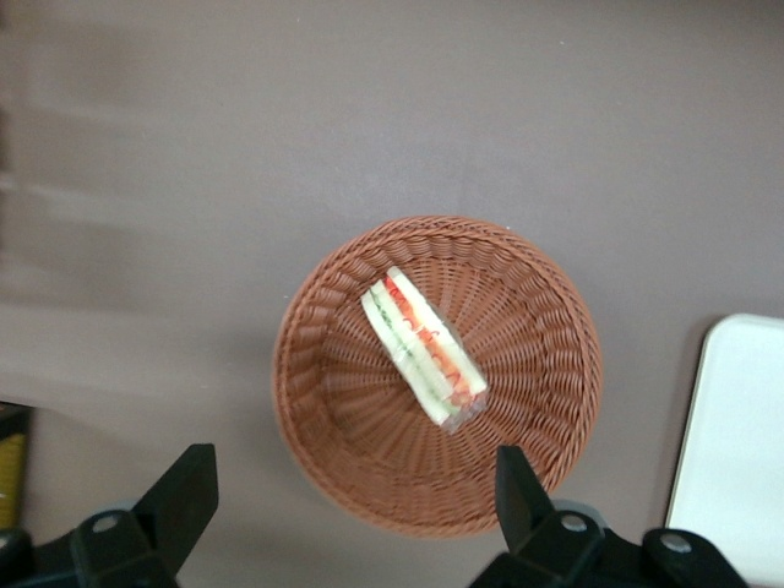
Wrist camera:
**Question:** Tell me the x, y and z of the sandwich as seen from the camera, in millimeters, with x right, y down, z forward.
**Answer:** (22, 41, 371)

